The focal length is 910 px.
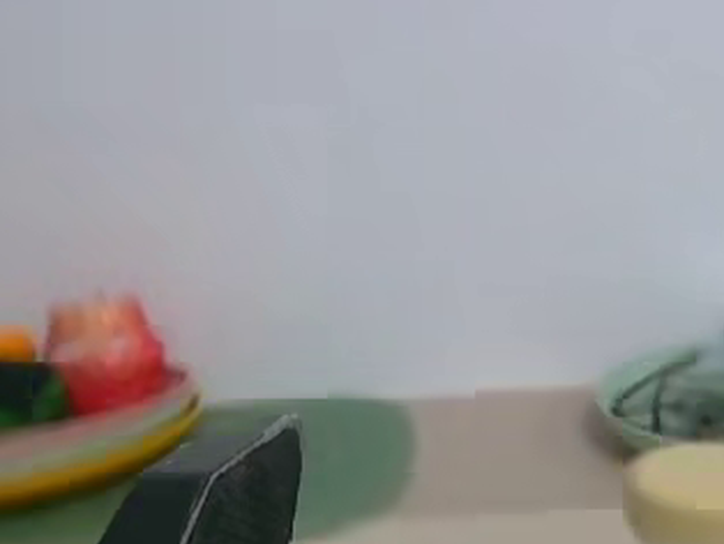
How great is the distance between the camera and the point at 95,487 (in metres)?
0.533

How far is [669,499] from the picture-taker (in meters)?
0.184

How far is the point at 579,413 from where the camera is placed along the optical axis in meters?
0.565

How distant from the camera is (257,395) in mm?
639

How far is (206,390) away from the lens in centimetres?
64.4

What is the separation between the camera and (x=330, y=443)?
562mm

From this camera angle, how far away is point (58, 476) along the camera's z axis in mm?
498

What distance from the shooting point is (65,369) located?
572 millimetres

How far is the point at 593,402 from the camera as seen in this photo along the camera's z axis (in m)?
0.578
